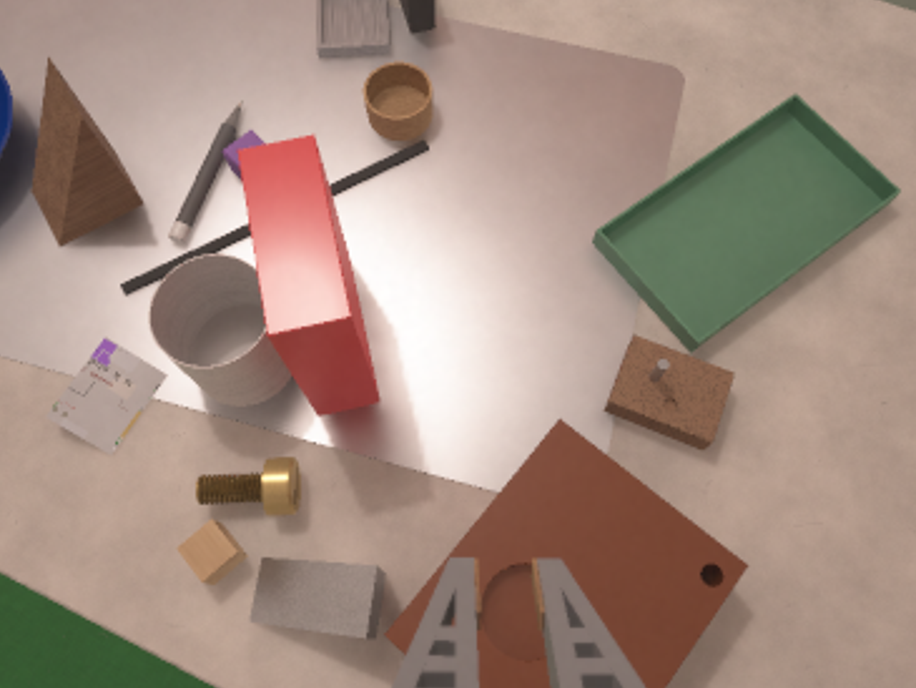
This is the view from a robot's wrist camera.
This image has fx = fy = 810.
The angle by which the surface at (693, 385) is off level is 0 deg.
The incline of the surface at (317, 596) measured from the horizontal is 36 deg.
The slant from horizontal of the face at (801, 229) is 0 deg.
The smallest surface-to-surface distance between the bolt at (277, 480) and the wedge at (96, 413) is 2.8 inches.
